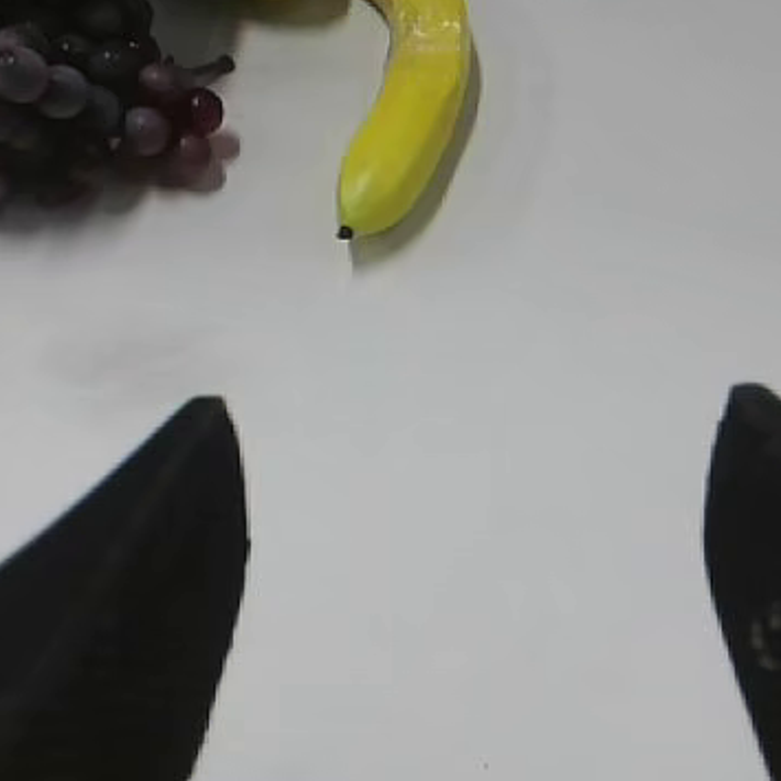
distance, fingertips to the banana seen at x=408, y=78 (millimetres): 327
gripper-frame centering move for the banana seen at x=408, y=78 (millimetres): 25 to the left / 40 down
